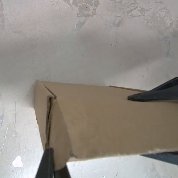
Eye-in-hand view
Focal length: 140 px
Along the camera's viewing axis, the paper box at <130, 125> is 10.5 centimeters out.
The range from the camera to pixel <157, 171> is 36.1 centimeters.
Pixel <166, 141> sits 10.0 centimeters from the camera.
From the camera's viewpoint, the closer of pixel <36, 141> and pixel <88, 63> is pixel <36, 141>.
